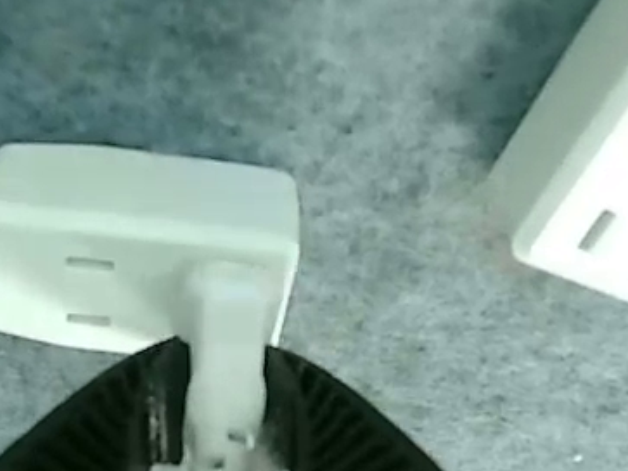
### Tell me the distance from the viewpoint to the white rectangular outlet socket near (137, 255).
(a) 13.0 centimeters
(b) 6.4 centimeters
(a) 13.0 centimeters

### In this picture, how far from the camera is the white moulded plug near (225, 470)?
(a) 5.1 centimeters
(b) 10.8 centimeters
(b) 10.8 centimeters

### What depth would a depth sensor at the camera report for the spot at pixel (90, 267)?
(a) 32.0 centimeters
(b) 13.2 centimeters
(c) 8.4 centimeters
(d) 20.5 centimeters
(b) 13.2 centimeters

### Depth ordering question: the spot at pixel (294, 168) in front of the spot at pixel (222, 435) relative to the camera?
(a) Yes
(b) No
(b) No

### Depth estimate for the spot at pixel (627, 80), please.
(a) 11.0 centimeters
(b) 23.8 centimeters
(a) 11.0 centimeters

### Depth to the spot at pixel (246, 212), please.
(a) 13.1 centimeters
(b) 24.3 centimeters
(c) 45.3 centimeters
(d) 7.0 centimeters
(a) 13.1 centimeters

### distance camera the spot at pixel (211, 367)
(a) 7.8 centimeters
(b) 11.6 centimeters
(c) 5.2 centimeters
(b) 11.6 centimeters

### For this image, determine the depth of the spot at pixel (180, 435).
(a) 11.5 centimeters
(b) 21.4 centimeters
(a) 11.5 centimeters

